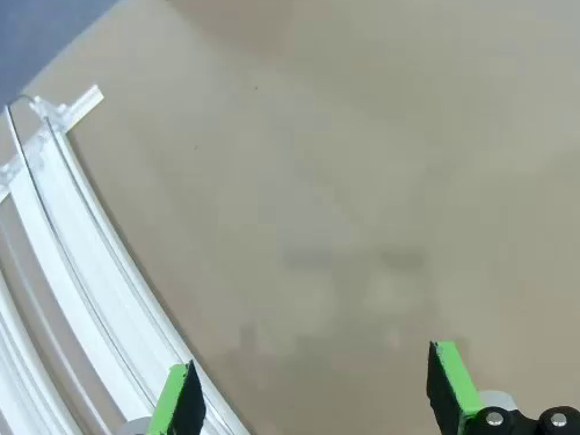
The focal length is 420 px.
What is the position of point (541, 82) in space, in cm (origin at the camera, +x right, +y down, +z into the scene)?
(16.9, -9.2, 24.0)

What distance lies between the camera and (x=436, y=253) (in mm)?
235

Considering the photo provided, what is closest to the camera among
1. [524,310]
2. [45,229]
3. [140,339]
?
[524,310]

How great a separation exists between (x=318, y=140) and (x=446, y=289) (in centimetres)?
11.8

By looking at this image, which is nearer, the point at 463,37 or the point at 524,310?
the point at 524,310

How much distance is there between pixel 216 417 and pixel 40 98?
28.6 cm

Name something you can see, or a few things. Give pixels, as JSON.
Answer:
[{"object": "white wire rack", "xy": [34, 260]}]

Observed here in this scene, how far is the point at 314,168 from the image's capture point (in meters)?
0.255

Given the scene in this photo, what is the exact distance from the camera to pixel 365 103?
0.257 meters

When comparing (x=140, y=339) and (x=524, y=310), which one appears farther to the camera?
(x=140, y=339)

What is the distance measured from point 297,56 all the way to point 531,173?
17.0cm

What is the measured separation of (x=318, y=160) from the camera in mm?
256

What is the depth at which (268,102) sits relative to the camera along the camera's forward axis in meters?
0.268

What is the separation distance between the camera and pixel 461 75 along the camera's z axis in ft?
0.819

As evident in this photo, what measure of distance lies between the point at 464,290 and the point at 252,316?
126mm

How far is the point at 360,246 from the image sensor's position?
0.797 ft

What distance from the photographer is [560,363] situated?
20.9cm

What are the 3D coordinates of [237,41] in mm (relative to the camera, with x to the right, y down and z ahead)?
(-37, -125, 279)
